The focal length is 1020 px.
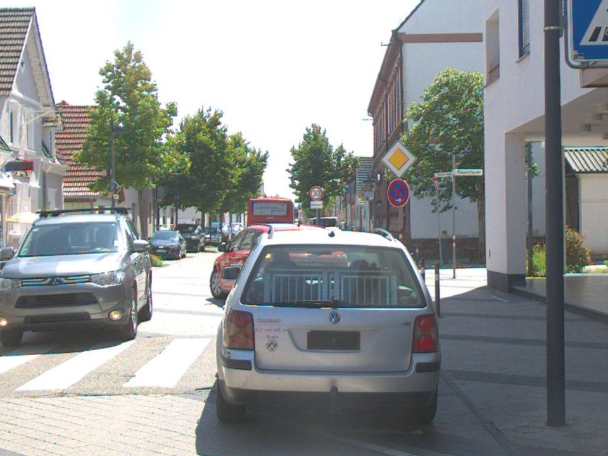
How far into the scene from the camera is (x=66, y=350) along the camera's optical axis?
509 inches

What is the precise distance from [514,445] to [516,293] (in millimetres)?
13703

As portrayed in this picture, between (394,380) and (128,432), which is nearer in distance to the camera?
(394,380)

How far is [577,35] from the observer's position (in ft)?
25.2

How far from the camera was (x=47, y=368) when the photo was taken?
11.3m

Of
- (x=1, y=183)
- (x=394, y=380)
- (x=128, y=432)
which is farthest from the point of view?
(x=1, y=183)

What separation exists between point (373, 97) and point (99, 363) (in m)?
57.6

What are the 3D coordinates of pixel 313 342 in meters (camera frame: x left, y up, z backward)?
(-0.07, -0.75, -7.07)

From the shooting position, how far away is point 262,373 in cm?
698

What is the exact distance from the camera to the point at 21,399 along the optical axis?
9.38 meters

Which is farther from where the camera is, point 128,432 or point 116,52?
point 116,52

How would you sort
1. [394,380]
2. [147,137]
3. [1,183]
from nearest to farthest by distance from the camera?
1. [394,380]
2. [1,183]
3. [147,137]

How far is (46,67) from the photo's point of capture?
40.2 meters

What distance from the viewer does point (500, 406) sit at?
8.35m

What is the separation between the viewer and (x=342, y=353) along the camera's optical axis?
706cm

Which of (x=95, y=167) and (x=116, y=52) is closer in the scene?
(x=116, y=52)

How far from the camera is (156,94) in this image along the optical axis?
44972 millimetres

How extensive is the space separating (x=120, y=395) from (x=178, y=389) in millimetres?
552

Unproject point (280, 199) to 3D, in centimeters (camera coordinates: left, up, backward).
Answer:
(127, 142, -5475)

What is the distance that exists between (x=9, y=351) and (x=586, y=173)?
28.6 metres

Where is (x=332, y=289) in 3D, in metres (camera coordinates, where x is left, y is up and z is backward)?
(-0.21, -0.42, -7.38)

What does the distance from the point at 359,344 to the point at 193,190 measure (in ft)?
210

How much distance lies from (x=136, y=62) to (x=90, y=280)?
33.5 m
